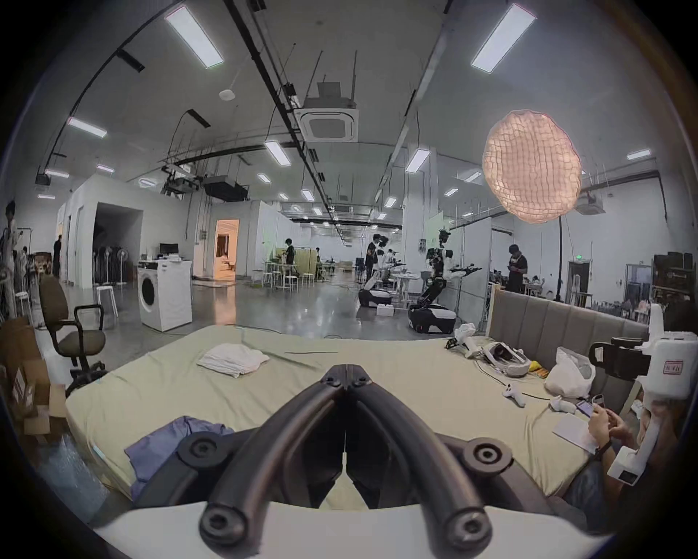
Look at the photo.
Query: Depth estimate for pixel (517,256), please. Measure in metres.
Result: 3.419 m
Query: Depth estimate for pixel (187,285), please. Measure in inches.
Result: 86.2 in
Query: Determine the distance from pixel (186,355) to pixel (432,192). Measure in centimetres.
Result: 731.8 cm
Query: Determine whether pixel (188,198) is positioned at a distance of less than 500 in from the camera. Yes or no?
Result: yes
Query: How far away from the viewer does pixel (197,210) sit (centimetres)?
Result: 612.6 cm
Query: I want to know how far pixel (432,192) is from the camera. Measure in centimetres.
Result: 620.3 cm
